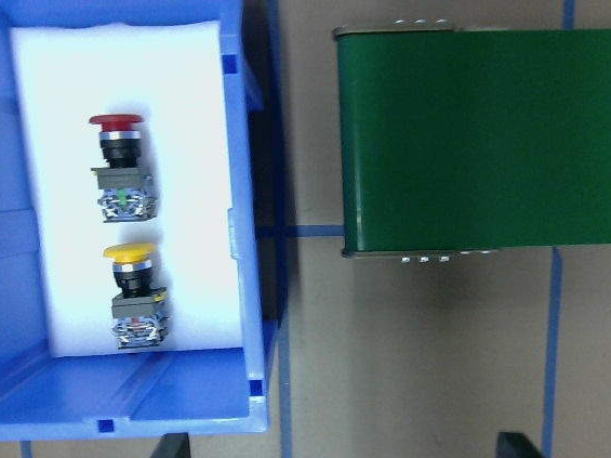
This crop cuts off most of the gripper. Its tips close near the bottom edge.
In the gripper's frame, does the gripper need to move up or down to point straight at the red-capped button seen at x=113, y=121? Go up.
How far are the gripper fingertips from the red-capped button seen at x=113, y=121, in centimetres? I'd put it at 29.1 centimetres.
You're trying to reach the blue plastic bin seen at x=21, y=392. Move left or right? That's left.
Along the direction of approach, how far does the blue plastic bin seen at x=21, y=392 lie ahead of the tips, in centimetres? Around 18.7 centimetres to go.
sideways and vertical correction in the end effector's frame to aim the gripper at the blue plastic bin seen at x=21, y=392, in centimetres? It's 21.8 centimetres to the left and 5.7 centimetres down in the gripper's frame.
